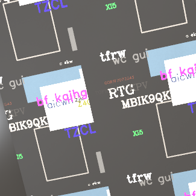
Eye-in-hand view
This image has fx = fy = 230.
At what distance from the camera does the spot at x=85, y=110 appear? Looks like 136 mm.
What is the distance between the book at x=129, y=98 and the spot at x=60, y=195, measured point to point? About 71 mm.
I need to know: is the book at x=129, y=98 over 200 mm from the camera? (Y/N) N.
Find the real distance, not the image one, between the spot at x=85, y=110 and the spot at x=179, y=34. Estimated: 68 mm.
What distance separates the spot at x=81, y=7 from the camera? Its depth is about 131 mm.
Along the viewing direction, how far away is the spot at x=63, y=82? The depth is 136 mm.
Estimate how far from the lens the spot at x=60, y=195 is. Estimated at 142 mm.
